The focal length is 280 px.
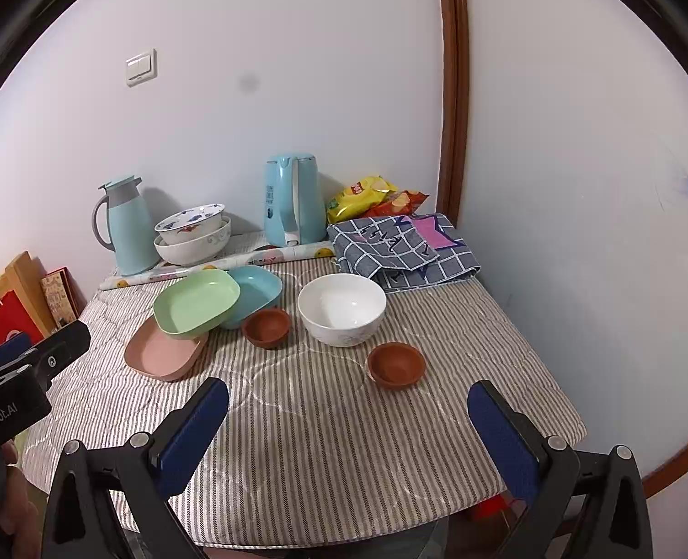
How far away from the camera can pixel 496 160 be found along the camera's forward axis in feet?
1.807

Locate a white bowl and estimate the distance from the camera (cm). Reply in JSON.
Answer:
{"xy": [340, 314], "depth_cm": 42.3}

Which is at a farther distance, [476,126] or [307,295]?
[476,126]

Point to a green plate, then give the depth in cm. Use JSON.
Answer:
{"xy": [196, 304], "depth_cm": 42.0}

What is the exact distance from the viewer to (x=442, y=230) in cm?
57.2

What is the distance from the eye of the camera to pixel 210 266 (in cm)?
55.1

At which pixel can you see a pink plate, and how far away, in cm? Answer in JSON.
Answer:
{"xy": [160, 354], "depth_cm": 36.7}

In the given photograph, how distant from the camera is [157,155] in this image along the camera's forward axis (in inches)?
22.18

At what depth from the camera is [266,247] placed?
64.8 cm

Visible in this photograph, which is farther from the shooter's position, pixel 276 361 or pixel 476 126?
pixel 476 126

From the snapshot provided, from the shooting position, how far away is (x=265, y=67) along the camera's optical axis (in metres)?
0.521

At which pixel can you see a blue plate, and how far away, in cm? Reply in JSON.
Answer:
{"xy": [257, 288], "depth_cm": 50.0}

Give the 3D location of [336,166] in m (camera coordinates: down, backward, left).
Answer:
(-0.296, -0.696, 0.020)

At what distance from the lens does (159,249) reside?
0.520 meters

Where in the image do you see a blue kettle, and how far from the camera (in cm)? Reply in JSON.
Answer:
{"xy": [292, 199], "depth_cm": 51.2}

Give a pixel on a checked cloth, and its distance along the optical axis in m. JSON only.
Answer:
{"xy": [401, 249], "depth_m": 0.545}

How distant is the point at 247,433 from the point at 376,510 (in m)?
0.167

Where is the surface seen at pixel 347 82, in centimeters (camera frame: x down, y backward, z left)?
(-49.5, -58.1, -0.7)

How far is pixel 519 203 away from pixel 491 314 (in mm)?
263

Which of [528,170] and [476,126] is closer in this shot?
[528,170]

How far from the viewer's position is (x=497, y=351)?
14.60 inches

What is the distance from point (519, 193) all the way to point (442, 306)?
0.315 m

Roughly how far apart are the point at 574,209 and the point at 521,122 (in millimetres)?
220
